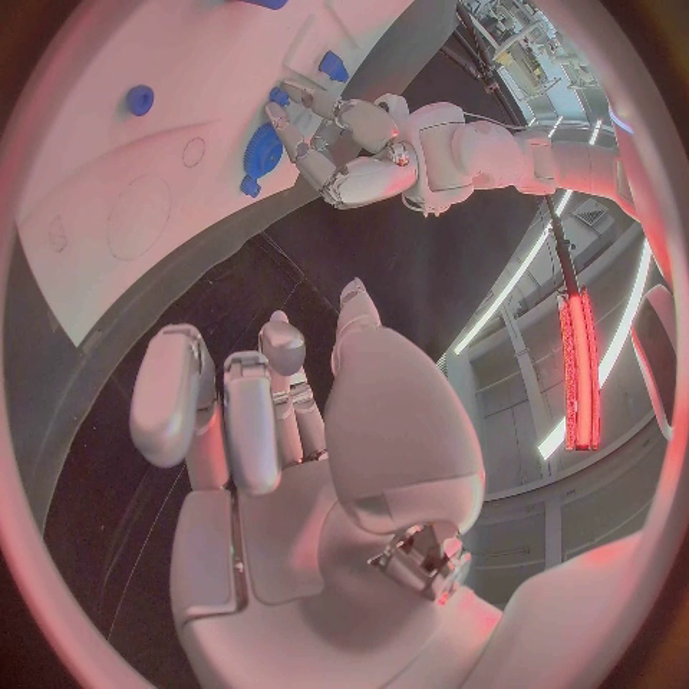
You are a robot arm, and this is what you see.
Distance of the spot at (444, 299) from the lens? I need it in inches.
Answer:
44.1in
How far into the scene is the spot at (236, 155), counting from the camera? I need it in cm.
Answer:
15.5cm
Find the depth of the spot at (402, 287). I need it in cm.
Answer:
112.6cm
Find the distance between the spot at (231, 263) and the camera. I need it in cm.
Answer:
88.2cm
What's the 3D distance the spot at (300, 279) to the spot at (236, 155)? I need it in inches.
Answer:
41.0in
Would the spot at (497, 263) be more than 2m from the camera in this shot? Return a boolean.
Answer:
false
